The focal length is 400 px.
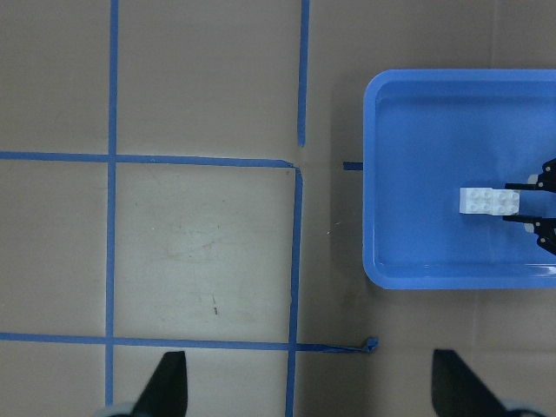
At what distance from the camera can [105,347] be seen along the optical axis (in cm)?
53.2

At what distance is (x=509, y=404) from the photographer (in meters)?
0.531

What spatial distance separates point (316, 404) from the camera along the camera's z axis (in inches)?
21.07

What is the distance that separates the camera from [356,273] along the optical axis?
525 mm

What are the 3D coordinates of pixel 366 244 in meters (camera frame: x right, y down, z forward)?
(0.105, 0.042, 0.490)

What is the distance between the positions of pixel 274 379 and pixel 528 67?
0.519 meters

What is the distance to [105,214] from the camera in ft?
1.712

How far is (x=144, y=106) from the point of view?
51.4cm

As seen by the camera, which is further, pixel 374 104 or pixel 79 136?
pixel 79 136

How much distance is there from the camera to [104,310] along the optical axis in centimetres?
52.9

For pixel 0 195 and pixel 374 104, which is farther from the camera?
pixel 0 195

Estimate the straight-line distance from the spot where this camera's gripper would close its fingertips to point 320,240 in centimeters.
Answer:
36.5

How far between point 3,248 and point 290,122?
409 mm

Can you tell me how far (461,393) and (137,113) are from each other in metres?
0.493

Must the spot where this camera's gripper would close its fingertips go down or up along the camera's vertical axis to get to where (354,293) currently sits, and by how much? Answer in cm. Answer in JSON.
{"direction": "down", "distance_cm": 5.1}

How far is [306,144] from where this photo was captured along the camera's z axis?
1.693 ft

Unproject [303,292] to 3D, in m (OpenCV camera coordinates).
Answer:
(0.031, 0.107, 0.527)

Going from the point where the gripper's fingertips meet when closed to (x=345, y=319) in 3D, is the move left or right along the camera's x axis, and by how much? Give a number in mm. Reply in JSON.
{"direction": "right", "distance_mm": 73}

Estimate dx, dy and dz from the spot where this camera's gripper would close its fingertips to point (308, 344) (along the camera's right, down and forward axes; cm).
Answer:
(2.5, 11.9, 37.0)

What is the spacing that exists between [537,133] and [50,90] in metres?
0.623

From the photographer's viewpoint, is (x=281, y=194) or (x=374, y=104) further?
(x=281, y=194)

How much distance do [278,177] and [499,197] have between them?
0.897 ft

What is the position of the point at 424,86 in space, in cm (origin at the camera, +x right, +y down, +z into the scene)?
(17.5, -15.1, 49.0)

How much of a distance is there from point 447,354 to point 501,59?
0.493 metres

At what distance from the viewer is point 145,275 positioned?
526 millimetres
